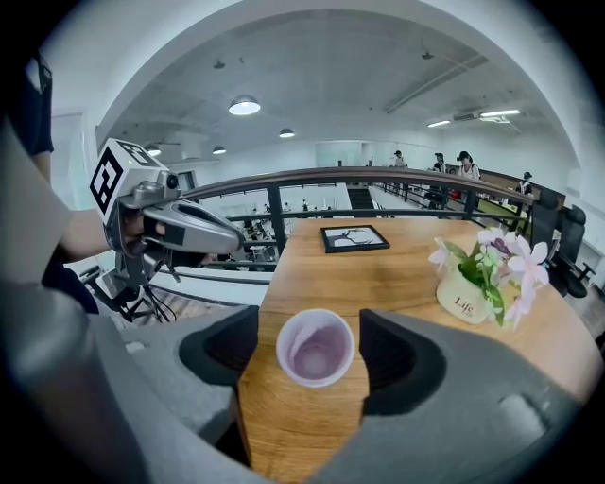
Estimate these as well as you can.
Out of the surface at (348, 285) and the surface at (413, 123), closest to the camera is the surface at (348, 285).
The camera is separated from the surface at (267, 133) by 435 cm.
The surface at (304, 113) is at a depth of 384 cm.
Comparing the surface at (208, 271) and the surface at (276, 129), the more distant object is the surface at (276, 129).
